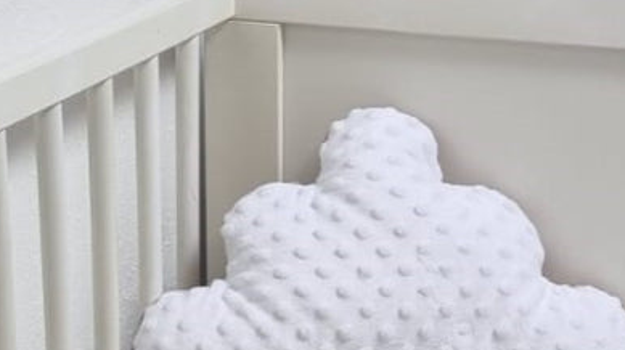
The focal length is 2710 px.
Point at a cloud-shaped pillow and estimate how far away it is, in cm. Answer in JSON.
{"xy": [379, 294], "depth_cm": 207.7}
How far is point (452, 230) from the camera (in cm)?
210.2
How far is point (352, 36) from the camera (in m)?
2.212
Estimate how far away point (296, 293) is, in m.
2.080
